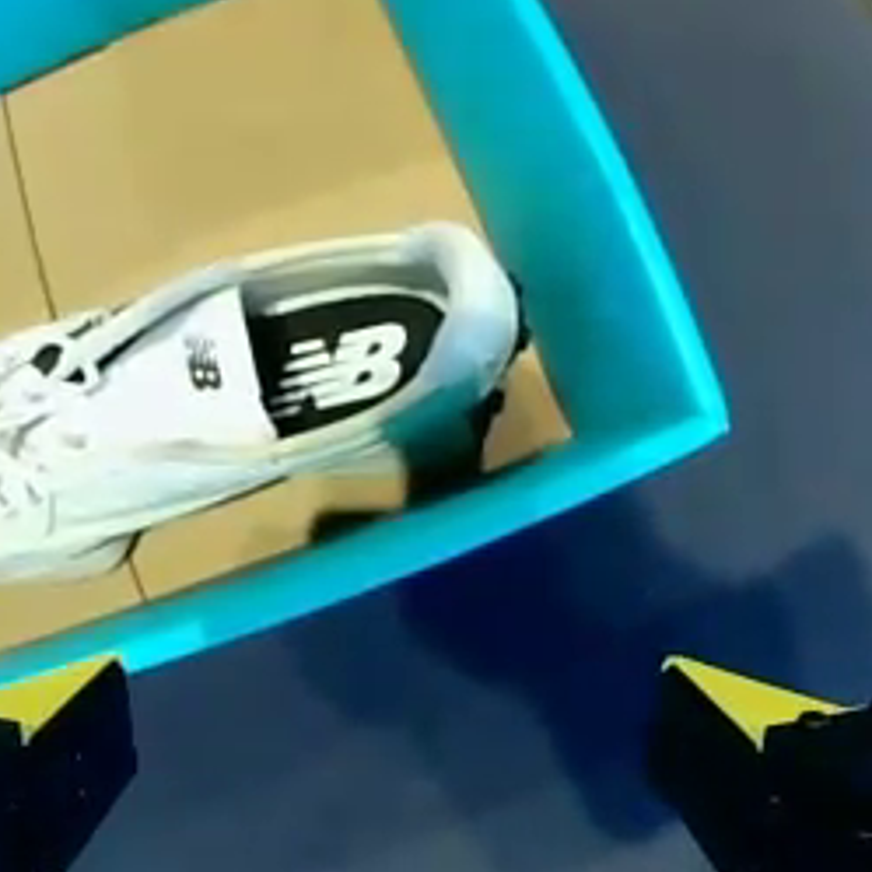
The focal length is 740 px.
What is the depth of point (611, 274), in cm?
22.7
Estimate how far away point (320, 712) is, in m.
0.318
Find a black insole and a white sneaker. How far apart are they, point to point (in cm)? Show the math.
Black insole: at (341, 355), depth ~ 28.5 cm
White sneaker: at (71, 436), depth ~ 23.6 cm
Offset across the image ~ 9.5 cm
Depth offset = 28.5 - 23.6 = 4.9 cm
Distance = sqrt(offset across the image**2 + depth offset**2) = sqrt(9.5**2 + 4.9**2) = 10.7 cm
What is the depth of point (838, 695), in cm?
32.5
